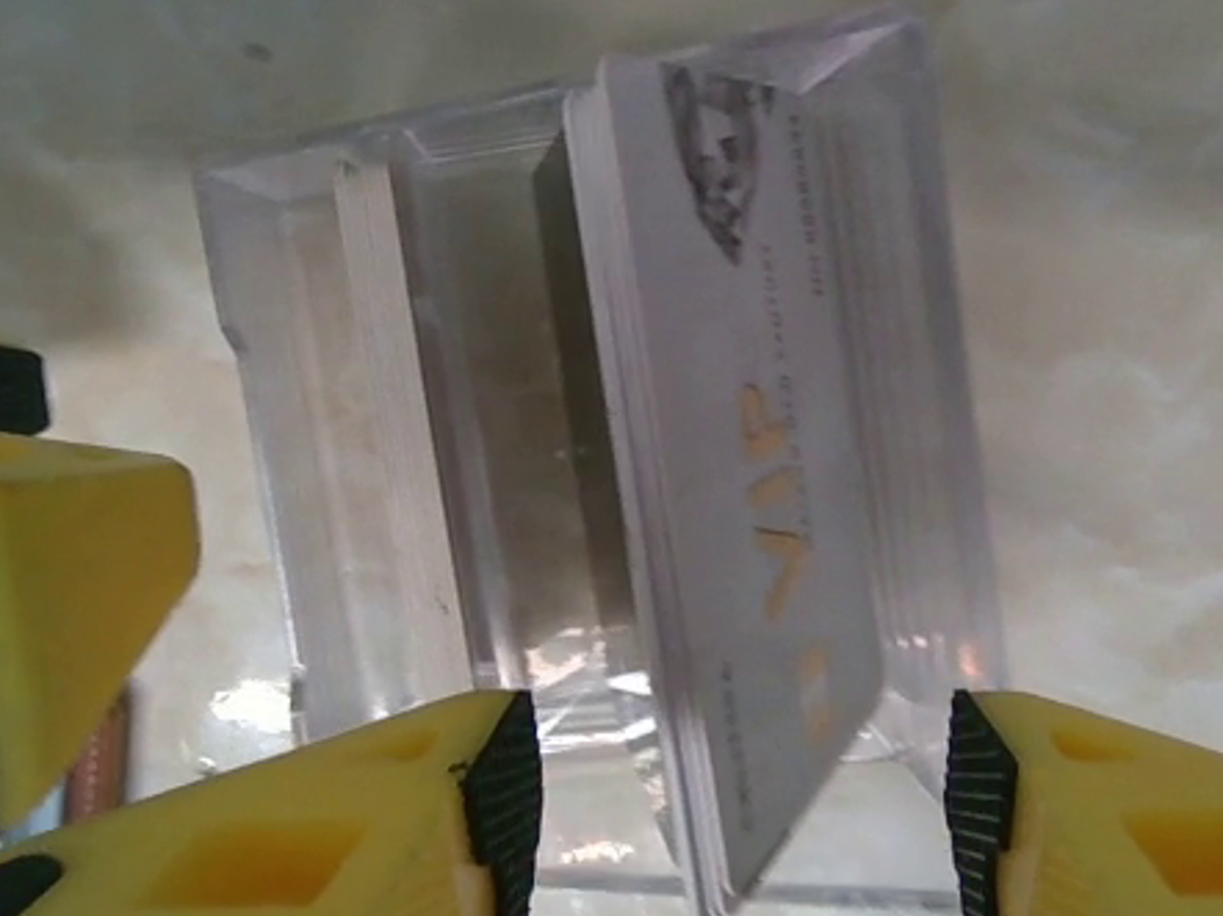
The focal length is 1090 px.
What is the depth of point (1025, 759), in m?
0.075
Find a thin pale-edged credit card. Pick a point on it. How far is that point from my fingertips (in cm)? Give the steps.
Where the fingertips would meet: at (746, 744), depth: about 9.3 cm
Thin pale-edged credit card: at (693, 161), depth: about 12.2 cm
Ahead = object depth - fingertip depth = 12.2 - 9.3 = 2.9 cm
Right of the fingertips: about -0.6 cm
Down from the fingertips: about -5.4 cm
Distance = sqrt(ahead^2 + right^2 + down^2) = sqrt(2.9^2 + (-0.6)^2 + (-5.4)^2) = 6.2 cm
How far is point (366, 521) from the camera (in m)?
0.199
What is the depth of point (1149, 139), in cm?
17.3
